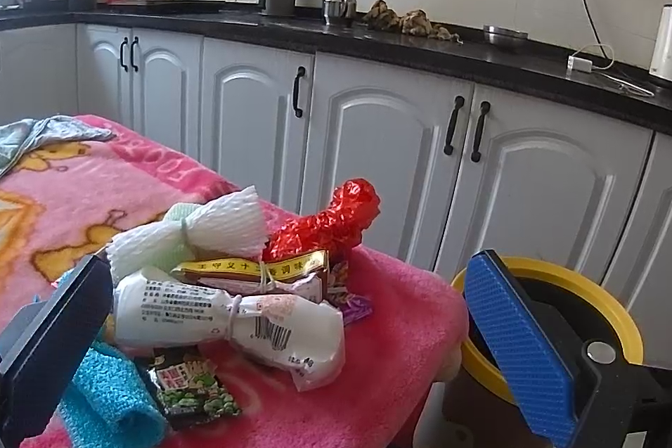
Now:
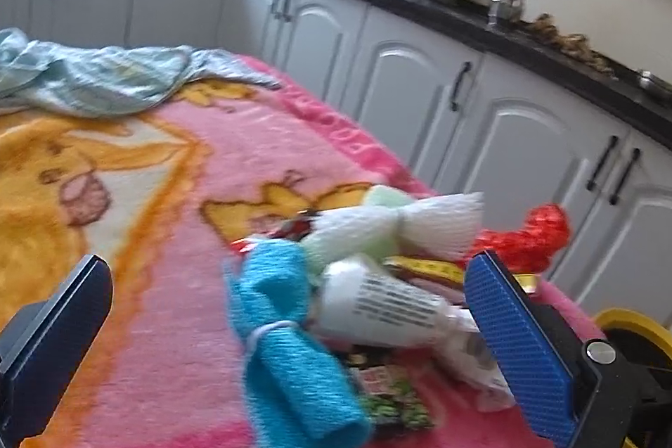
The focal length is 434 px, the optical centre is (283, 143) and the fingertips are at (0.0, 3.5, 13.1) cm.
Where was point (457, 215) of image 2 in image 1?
[234, 212]
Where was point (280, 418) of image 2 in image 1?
[88, 419]
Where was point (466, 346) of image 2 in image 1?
[256, 331]
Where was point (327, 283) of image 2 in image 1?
[118, 298]
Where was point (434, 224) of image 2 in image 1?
[214, 225]
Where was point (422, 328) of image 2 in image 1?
[203, 321]
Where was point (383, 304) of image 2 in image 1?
[163, 306]
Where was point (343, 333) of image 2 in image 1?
[139, 340]
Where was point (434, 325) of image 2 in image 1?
[213, 317]
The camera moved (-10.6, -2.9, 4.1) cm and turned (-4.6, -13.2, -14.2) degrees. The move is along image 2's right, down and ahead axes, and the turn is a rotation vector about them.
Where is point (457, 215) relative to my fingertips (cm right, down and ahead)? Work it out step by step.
In image 1: (234, 212)
Lens distortion: too large to triangulate
Depth ≈ 32.4 cm
Right of the camera ≈ 13.9 cm
Down from the camera ≈ 5.7 cm
Offset = (right, down, depth) − fingertips = (13.9, 5.7, 32.4) − (0.0, 3.5, 13.1) = (13.9, 2.2, 19.3) cm
Between the fingers? no
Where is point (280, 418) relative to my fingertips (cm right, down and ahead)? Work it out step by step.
In image 1: (88, 419)
Lens distortion: too large to triangulate
Depth ≈ 21.2 cm
Right of the camera ≈ -0.1 cm
Down from the camera ≈ 15.7 cm
Offset = (right, down, depth) − fingertips = (-0.1, 15.7, 21.2) − (0.0, 3.5, 13.1) = (-0.1, 12.2, 8.1) cm
Between the fingers? no
